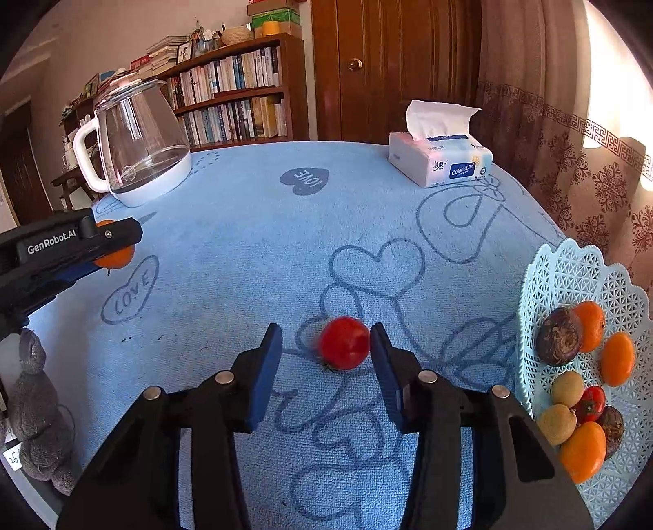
[request] I need to know: is the spot at pixel (433, 379) over 100 mm from the camera?
[reply] No.
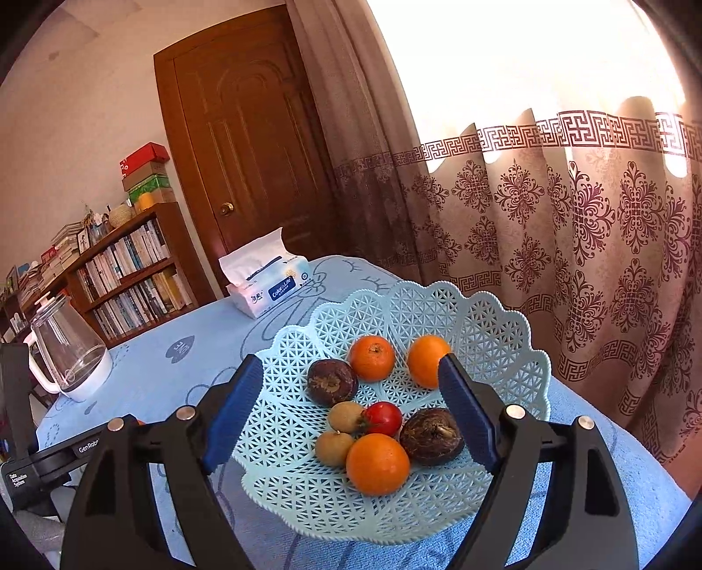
[request] I need to know: is the spot at pixel (473, 159) over 300 mm from the camera?
[reply] Yes.
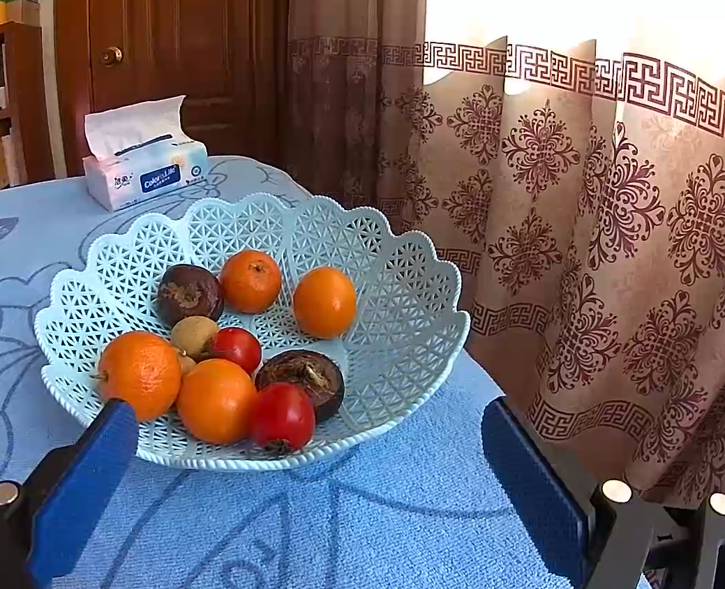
[request] I need to know: is the spot at pixel (63, 98) over 2000 mm from the camera?
[reply] No.
